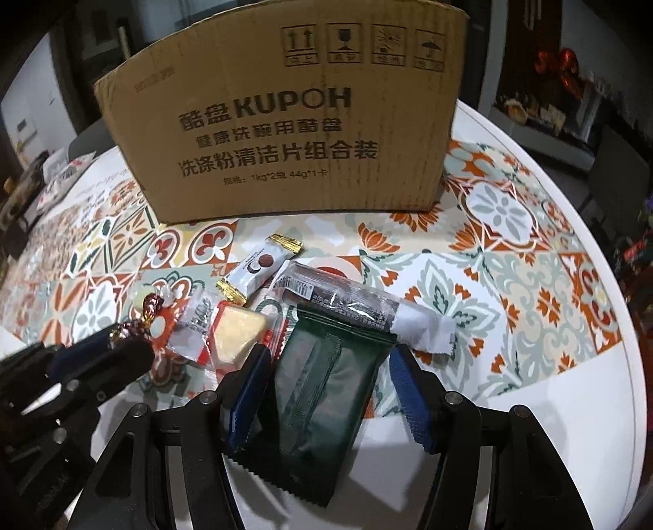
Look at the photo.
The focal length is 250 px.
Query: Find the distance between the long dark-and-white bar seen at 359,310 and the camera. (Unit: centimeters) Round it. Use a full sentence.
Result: The z-distance from the camera to the long dark-and-white bar seen at 359,310 is 12 centimeters.
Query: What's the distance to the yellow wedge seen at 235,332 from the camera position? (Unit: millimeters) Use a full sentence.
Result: Measured from the camera, the yellow wedge seen at 235,332 is 126 millimeters away.
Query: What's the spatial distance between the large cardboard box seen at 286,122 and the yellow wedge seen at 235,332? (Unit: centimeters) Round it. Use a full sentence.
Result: As the crow flies, the large cardboard box seen at 286,122 to the yellow wedge seen at 235,332 is 12 centimeters.
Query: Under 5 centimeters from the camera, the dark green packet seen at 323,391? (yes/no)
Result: No.
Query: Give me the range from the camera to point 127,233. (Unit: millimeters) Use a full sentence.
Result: Seen from the camera, point 127,233 lies at a depth of 199 millimeters.
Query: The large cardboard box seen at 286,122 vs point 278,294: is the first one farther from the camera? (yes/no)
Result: No.
